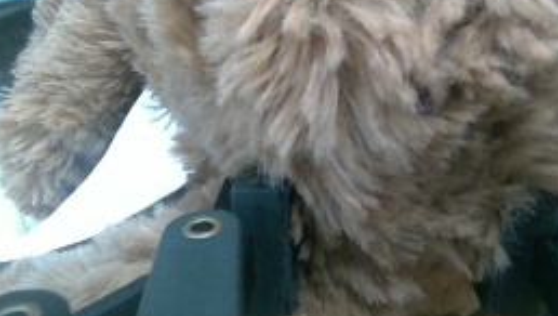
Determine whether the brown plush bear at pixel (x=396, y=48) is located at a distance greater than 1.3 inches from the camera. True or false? true
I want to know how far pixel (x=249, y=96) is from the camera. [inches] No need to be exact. 3
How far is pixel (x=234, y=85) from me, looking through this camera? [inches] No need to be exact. 3
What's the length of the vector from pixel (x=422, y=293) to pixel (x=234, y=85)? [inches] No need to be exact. 2
